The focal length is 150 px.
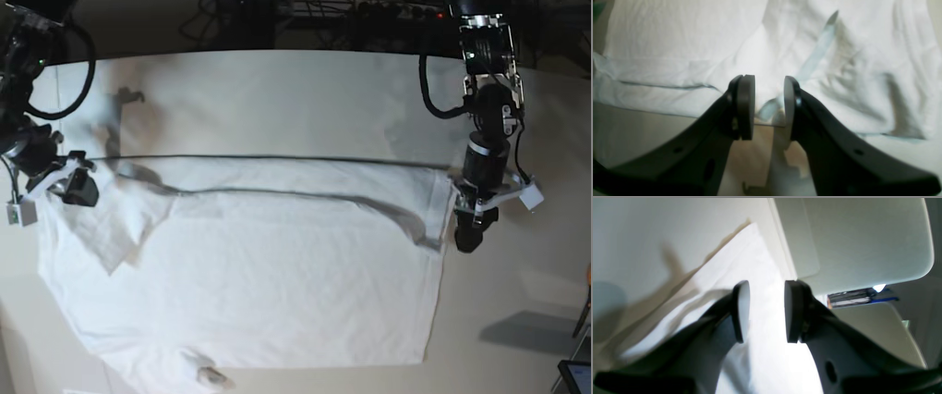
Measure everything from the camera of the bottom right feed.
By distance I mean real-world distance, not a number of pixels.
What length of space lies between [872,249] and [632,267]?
629mm

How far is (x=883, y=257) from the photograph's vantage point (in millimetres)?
510

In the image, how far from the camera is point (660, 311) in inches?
6.11

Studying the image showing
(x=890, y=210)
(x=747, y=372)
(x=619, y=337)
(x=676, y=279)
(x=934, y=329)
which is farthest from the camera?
(x=934, y=329)

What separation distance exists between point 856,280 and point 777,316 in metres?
0.378

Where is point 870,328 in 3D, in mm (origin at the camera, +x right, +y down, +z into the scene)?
(687, 213, 1012)

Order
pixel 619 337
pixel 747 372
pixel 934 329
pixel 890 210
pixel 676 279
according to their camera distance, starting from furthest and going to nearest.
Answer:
pixel 934 329 → pixel 890 210 → pixel 747 372 → pixel 676 279 → pixel 619 337

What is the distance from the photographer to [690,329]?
6.9cm

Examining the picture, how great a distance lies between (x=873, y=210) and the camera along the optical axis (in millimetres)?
468

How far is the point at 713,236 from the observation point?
9.75 inches

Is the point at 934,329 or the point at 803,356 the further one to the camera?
the point at 934,329

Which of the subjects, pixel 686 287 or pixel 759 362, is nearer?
pixel 686 287

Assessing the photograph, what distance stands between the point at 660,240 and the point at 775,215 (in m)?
0.461

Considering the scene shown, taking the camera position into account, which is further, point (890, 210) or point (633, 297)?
point (890, 210)

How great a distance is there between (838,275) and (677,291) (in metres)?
0.565

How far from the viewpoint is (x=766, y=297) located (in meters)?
0.357

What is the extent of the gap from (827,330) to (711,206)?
11.47 inches

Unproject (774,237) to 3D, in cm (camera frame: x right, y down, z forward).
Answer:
(1.3, -19.8, 48.8)

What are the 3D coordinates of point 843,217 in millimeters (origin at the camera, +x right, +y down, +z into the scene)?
(249, -271, 501)

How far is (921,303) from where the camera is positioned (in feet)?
6.656

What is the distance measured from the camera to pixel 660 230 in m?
0.174

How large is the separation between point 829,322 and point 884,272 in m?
0.603

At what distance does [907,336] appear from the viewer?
903 mm
